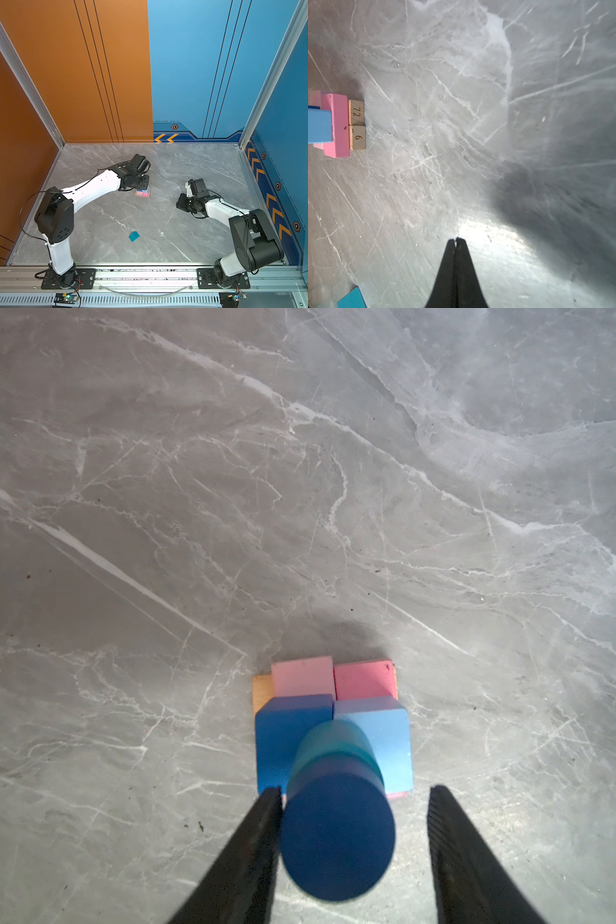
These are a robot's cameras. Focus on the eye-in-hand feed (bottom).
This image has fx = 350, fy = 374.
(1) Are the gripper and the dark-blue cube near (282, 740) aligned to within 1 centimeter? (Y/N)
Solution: N
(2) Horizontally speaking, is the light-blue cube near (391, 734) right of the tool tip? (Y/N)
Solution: Y
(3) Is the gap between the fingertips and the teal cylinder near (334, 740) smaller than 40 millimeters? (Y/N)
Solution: Y
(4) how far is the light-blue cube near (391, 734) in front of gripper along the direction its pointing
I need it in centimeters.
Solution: 3.9 centimeters
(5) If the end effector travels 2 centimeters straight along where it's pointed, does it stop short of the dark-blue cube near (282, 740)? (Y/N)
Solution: Y
